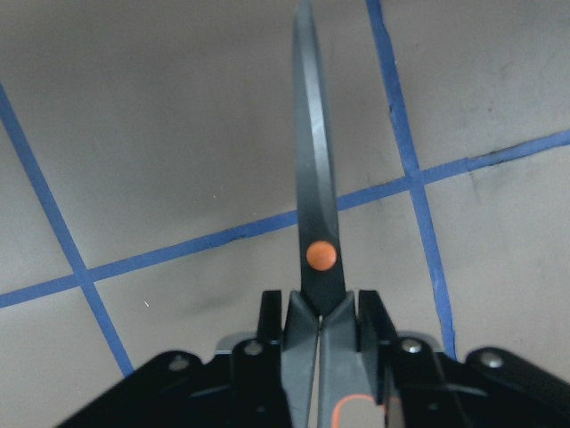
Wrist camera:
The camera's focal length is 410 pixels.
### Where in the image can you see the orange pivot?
[321, 255]

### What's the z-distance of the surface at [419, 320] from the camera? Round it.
30 cm or so.

